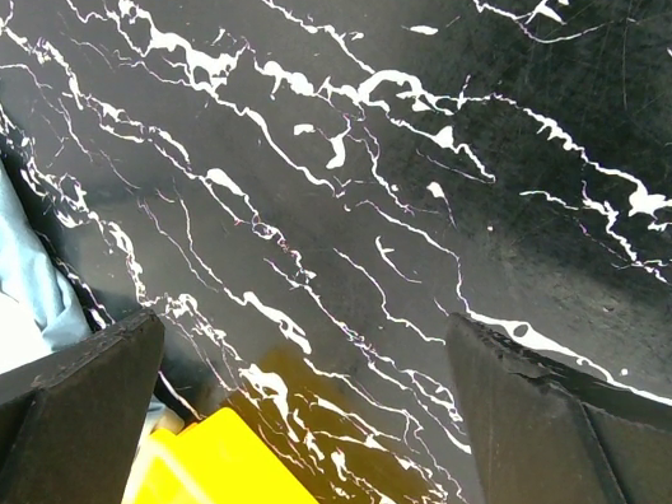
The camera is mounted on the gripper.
Q: Check whether the yellow bin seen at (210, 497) lies right of the TCP. Return a boolean.
A: False
